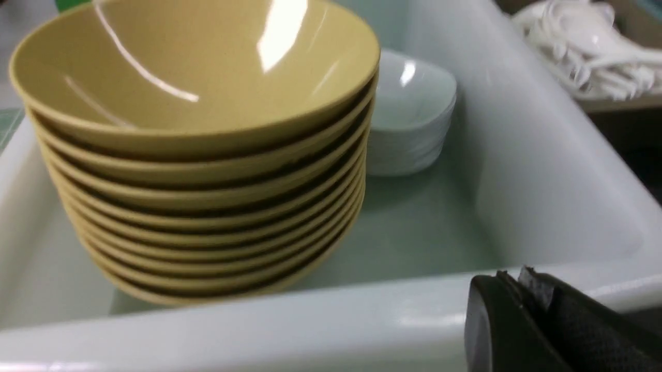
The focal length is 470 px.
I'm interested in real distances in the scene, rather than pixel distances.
How far is the spot at (376, 265) away from the spot at (210, 202)? A rough figure will do. Answer in a sentence.

My estimate is 21 centimeters.

What's the depth of the spot at (13, 170) in this frame? A rough figure will do. Tell me briefly.

31 centimeters, roughly.

Give the depth of the spot at (499, 171) relative to the camera. A rough figure will do. Tell me briefly.

Maybe 42 centimeters.

the spot at (210, 202) or the spot at (501, 98) nearer to camera
Answer in a sentence.

The spot at (210, 202) is the nearer one.

I'd like to know which is nearer the camera: the spot at (277, 356) or the spot at (376, 265). Answer in a sentence.

That would be the spot at (277, 356).

How far are the spot at (501, 98) and the spot at (13, 170) from each other? A rough figure will do. Tell me briefly.

Best guess: 38 centimeters.

